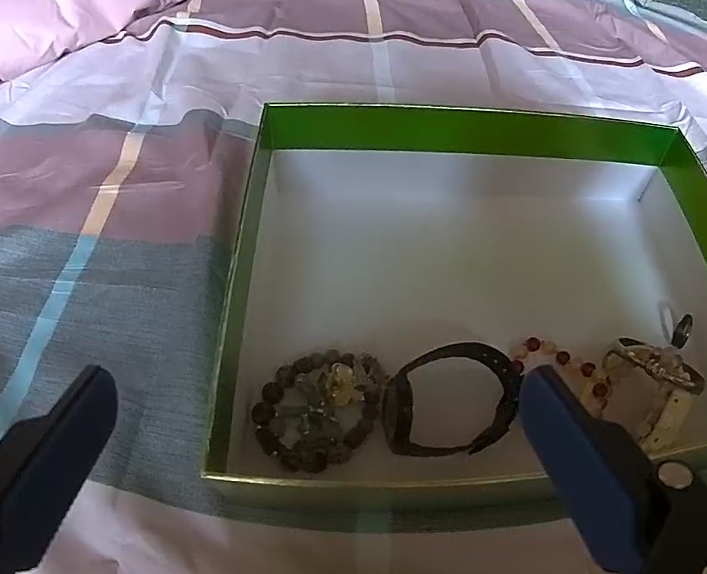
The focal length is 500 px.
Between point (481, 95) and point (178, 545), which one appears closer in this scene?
point (178, 545)

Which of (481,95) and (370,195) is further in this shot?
(481,95)

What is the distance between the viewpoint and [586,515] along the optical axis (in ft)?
0.25

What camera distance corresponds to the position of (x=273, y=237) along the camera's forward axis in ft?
0.98

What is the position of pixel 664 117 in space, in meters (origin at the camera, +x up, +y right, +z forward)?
(0.154, 0.309, 0.402)

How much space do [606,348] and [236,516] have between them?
220 millimetres

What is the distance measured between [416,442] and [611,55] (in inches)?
18.73

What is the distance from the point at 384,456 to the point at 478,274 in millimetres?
124

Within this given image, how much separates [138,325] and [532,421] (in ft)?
0.76

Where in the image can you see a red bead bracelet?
(558, 359)

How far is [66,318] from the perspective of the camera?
267 millimetres

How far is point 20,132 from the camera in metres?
0.36

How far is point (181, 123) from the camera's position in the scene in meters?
0.36

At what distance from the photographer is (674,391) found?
209 millimetres

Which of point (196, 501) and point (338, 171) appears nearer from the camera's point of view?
point (196, 501)

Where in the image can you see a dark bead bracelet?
[321,421]

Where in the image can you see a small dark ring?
(682,333)

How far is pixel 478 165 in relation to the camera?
304 millimetres

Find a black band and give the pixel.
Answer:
(447, 408)

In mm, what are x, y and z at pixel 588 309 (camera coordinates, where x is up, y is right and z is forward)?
(-17, 143, 283)

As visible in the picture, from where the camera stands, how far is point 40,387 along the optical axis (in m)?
0.24
